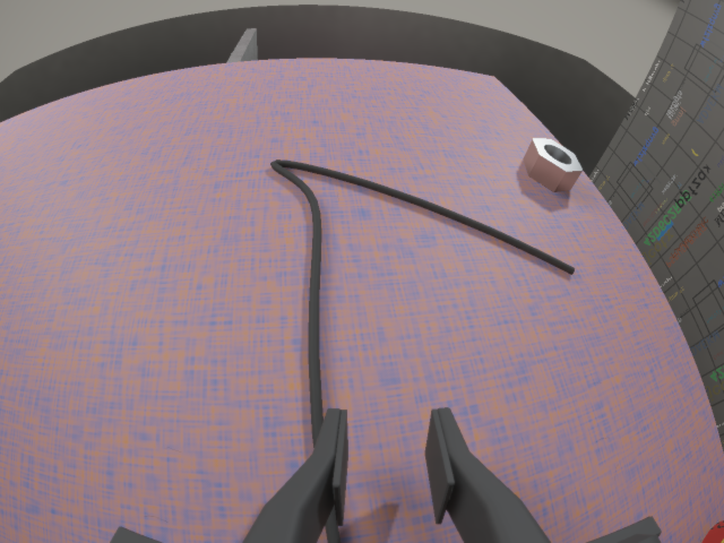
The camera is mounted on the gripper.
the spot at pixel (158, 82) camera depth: 0.26 metres
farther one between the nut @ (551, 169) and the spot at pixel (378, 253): the nut @ (551, 169)
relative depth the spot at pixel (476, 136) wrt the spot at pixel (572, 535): 0.15 metres
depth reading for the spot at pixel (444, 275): 0.16 metres
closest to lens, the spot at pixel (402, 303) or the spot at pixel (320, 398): the spot at pixel (320, 398)
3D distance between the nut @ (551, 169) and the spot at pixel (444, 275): 0.13 metres
